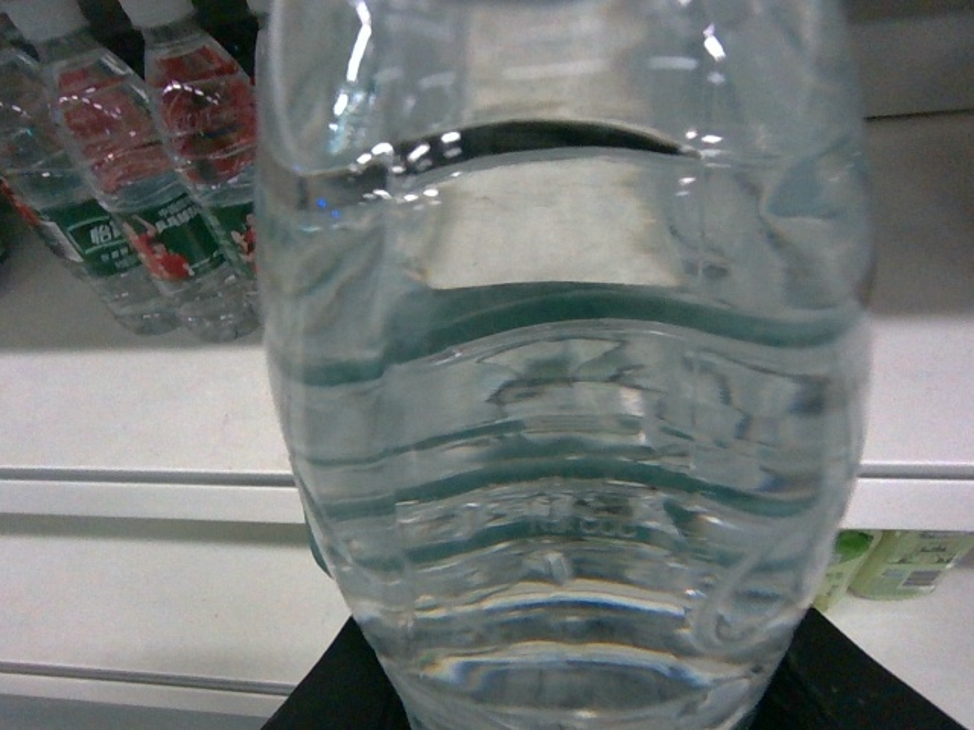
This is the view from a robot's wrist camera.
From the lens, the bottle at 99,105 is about 33.1 centimeters away.
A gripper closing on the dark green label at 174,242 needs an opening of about 4.8 centimeters.
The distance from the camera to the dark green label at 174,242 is 38.0 centimeters.
